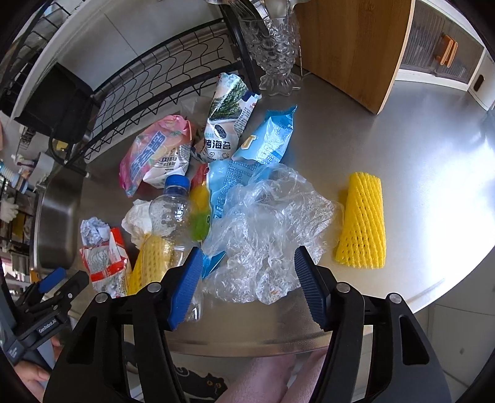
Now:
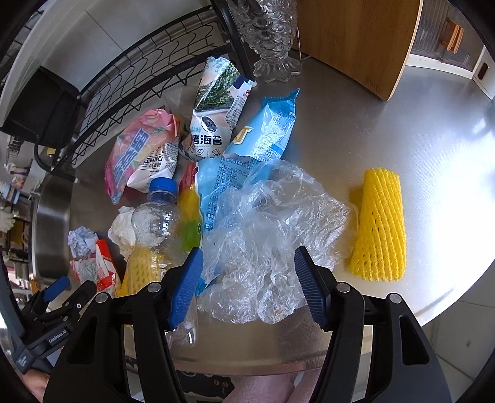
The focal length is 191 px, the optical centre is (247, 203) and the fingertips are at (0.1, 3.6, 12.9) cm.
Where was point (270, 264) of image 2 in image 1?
[268, 250]
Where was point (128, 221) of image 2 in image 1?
[143, 211]
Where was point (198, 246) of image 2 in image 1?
[204, 238]
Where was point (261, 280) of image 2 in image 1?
[260, 262]
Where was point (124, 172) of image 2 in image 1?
[141, 168]
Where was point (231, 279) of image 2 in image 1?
[235, 260]
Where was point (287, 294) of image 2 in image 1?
[282, 277]
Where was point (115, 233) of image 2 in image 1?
[129, 222]
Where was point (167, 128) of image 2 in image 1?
[183, 132]
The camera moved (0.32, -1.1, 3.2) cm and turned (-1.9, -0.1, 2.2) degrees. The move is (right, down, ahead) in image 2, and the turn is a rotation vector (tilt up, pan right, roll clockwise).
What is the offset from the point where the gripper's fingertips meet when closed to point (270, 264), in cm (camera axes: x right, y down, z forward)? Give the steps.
Match in image 1: (268, 250)
Lens distortion: too large to triangulate
Estimated depth ≈ 14.1 cm
Right of the camera ≈ 1.8 cm
Down from the camera ≈ 4.7 cm
From the fingertips = (right, down, depth) − fingertips = (1.8, 4.7, 14.1) − (0.1, 3.6, 12.9) = (1.7, 1.1, 1.2) cm
Between the fingers? maybe
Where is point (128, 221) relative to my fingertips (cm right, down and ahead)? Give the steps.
Match in image 1: (143, 211)
Lens distortion: too large to triangulate
Estimated depth ≈ 17.9 cm
Right of the camera ≈ -13.0 cm
Down from the camera ≈ 1.9 cm
From the fingertips = (right, down, depth) − fingertips = (-13.0, 1.9, 17.9) − (0.1, 3.6, 12.9) = (-13.1, -1.7, 5.0) cm
Between the fingers? no
